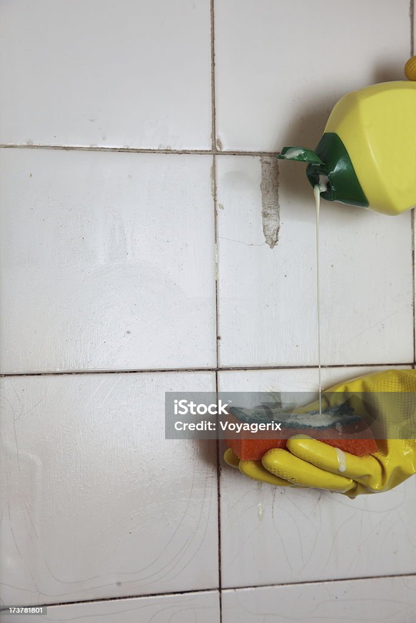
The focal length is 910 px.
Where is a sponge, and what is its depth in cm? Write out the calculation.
Position in the image: (297, 424)
Edge pixels: (226, 438), (370, 431)
Span in pixels = sqrt((370 - 226)^2 + (438 - 431)^2) = 144 px
Physical span: about 9.3 cm
Depth = focal length * physical span / span in pixels = 910 * 9.3 / 144 = 58.8 cm
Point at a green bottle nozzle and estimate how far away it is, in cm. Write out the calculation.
Position in the image: (329, 170)
Edge pixels: (288, 146), (367, 205)
Span in pixels = sqrt((367 - 288)^2 + (205 - 146)^2) = 99 px
Physical span: about 6.4 cm
Depth = focal length * physical span / span in pixels = 910 * 6.4 / 99 = 58.8 cm
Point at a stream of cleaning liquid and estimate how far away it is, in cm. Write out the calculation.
Position in the image: (317, 204)
Edge pixels: (319, 176), (319, 413)
Span in pixels = 413 - 176 = 237 px
Physical span: about 15.9 cm
Depth = focal length * physical span / span in pixels = 910 * 15.9 / 237 = 61.1 cm
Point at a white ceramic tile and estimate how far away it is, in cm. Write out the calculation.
Position in the image: (291, 274)
Edge pixels: (218, 202), (411, 359)
Span in pixels = sqrt((411 - 218)^2 + (359 - 202)^2) = 249 px
Physical span: about 17.7 cm
Depth = focal length * physical span / span in pixels = 910 * 17.7 / 249 = 64.7 cm
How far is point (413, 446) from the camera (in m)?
0.59
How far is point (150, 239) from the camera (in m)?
0.63
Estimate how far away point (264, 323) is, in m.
0.64
